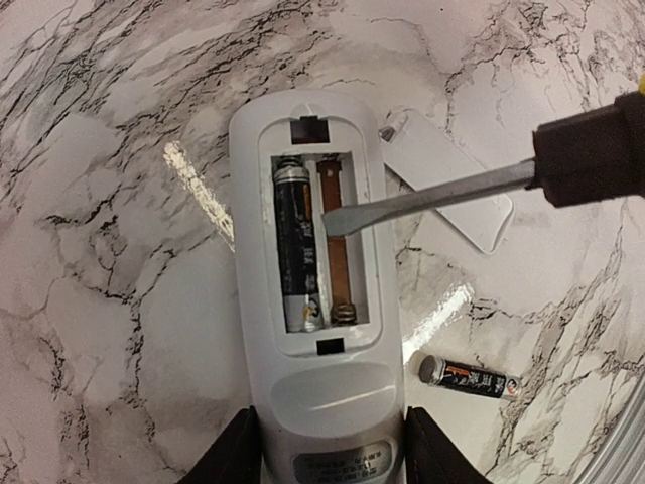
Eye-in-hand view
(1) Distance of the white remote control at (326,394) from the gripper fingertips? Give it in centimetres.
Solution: Approximately 2.1 cm.
